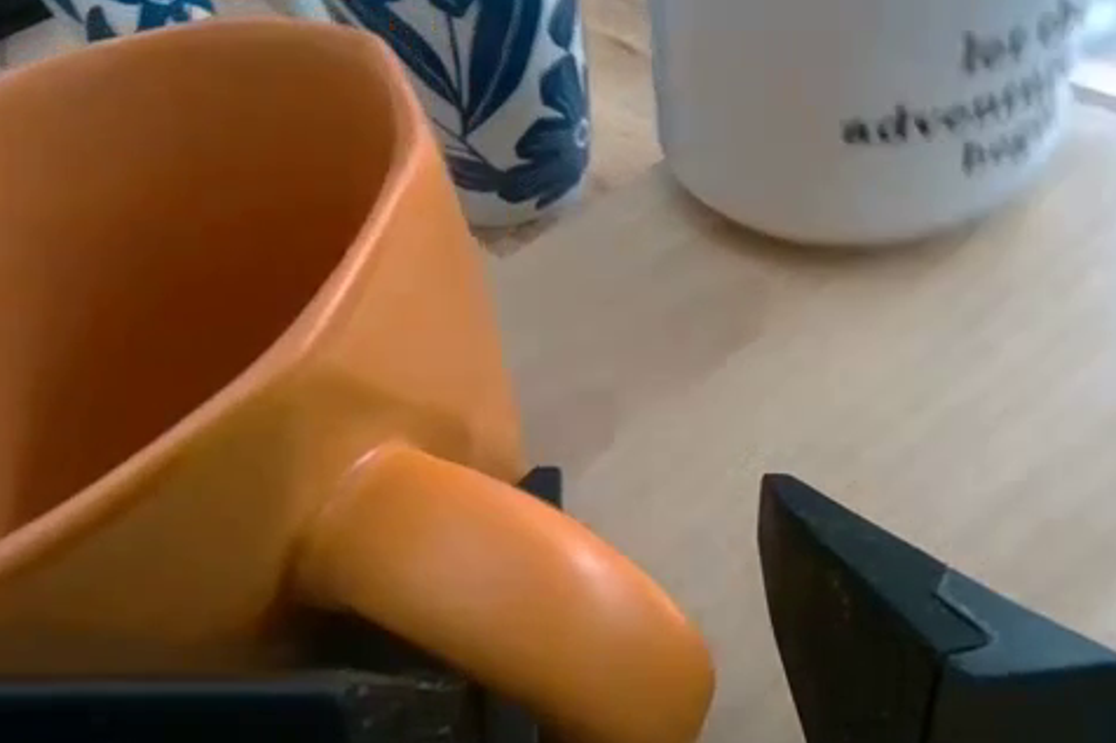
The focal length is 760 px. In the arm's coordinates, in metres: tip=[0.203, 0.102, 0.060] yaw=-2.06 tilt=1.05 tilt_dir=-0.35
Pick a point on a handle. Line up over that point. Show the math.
Handle: pixel (444, 554)
Where the gripper would land: (696, 612)
Offset right in the picture: about -0.012 m
Offset up in the picture: about -0.028 m (measured in the arm's xy plane; from this camera angle, the point appears above the landing spot)
Picture right, in the arm's axes = (cos(yaw), sin(yaw)) = (cos(-2.06), sin(-2.06)) = (-0.470, -0.883)
Picture up, in the arm's axes = (-sin(yaw), cos(yaw)) = (0.883, -0.470)
Move = offset right * picture right + offset up * picture up = -0.012 * (-0.470, -0.883) + (-0.028) * (0.883, -0.470) = (-0.019, 0.024) m
New position = tip + move = (0.203, 0.102) + (-0.019, 0.024) = (0.184, 0.126) m
Length of the move = sqrt((-0.019)^2 + 0.024^2) = 0.031 m
Lined up before the move (within 0.02 m)? 0.031 >= 0.02, so no
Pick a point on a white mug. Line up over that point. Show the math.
White mug: pixel (866, 92)
Where the gripper would land: (696, 612)
Offset right in the picture: about 0.046 m
Offset up in the picture: about 0.084 m
Picture right, in the arm's axes = (cos(yaw), sin(yaw)) = (cos(-2.06), sin(-2.06)) = (-0.470, -0.883)
Picture up, in the arm's axes = (-sin(yaw), cos(yaw)) = (0.883, -0.470)
Move = offset right * picture right + offset up * picture up = 0.046 * (-0.470, -0.883) + 0.084 * (0.883, -0.470) = (0.053, -0.080) m
New position = tip + move = (0.203, 0.102) + (0.053, -0.080) = (0.256, 0.022) m
Length of the move = sqrt(0.053^2 + (-0.080)^2) = 0.096 m
Lined up before the move (within 0.02 m)? 0.096 >= 0.02, so no
